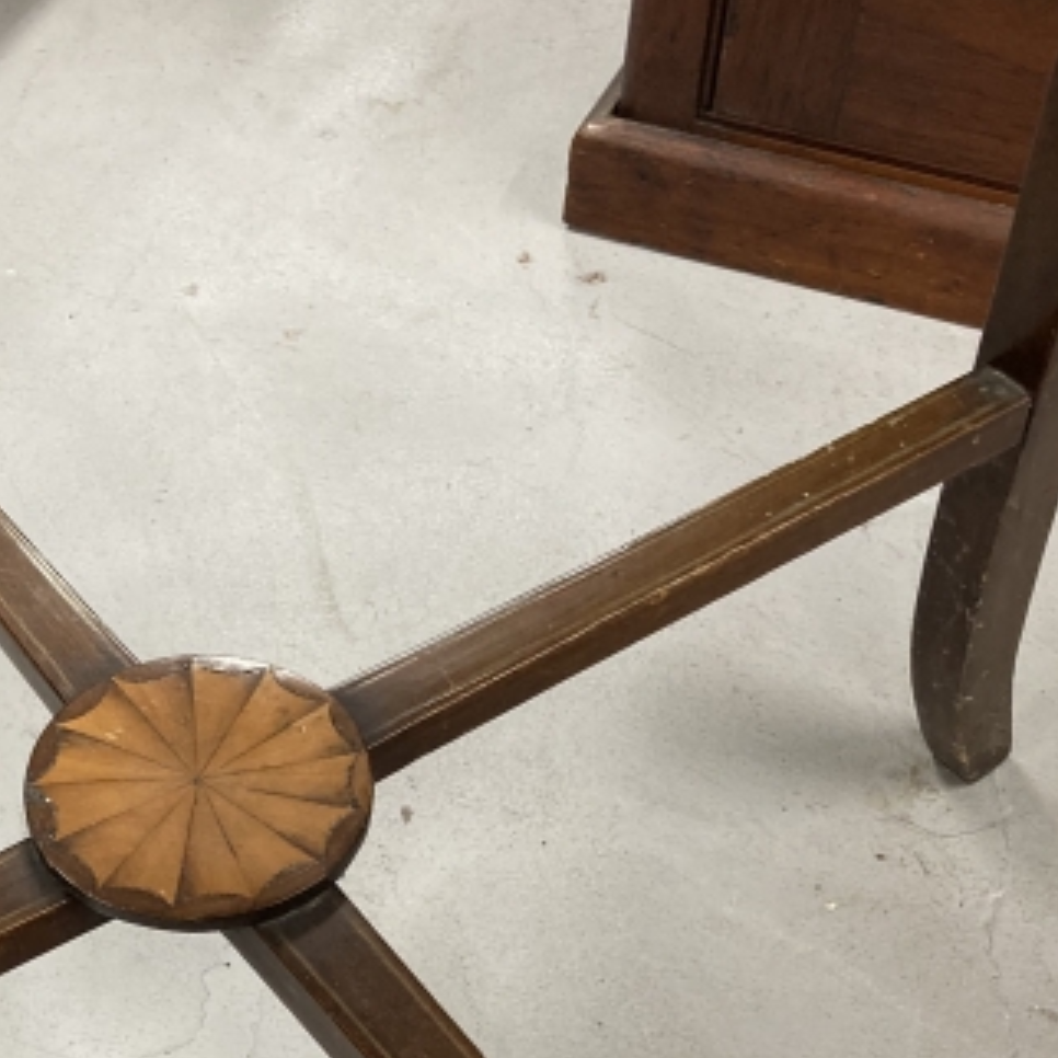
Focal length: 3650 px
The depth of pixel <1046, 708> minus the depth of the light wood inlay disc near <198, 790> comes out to 31 cm.
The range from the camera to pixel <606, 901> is 142 cm.
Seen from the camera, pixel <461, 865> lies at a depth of 143 cm.
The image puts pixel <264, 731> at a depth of 119 cm.
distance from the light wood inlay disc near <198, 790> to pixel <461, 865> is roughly 28 cm
